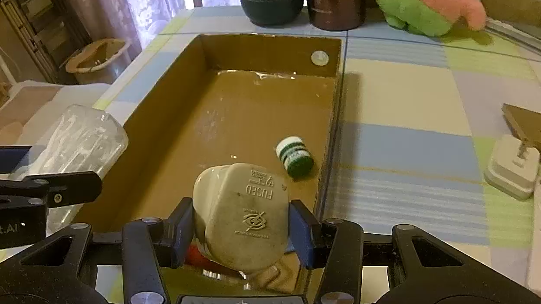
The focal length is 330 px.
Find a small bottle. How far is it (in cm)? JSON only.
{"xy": [296, 160], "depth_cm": 31.8}
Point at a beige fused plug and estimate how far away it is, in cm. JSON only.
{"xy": [241, 203], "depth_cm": 12.6}
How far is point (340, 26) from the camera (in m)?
0.541
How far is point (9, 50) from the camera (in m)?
1.521
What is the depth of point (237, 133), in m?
0.394
